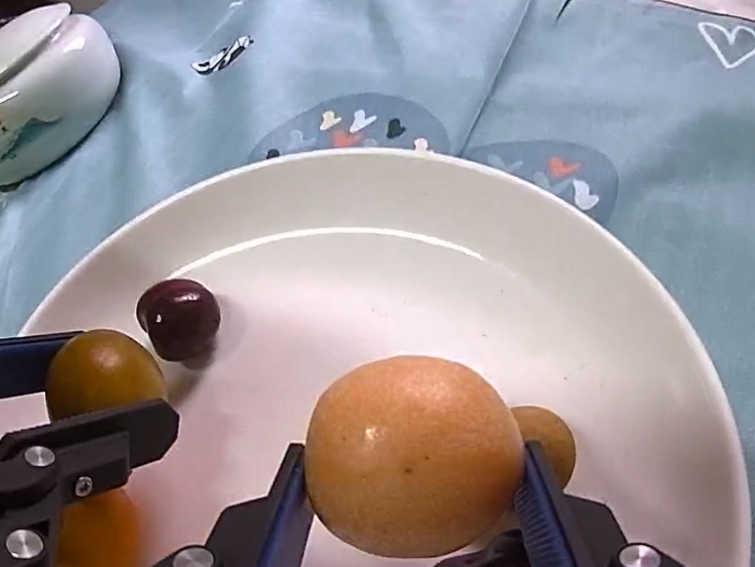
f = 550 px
Treated as a south-up map, would the dark fruit near [178, 314] lie to the south of the large tan round fruit near [414, 454]? yes
After rotating the picture a whole turn, is the large tan round fruit near [414, 454] on the left or right of the dark fruit near [178, 314]? right
With x increasing rightward in the image, would sorting the list [the dark fruit near [178, 314], the large tan round fruit near [414, 454]] by ascending x leave it unchanged? yes
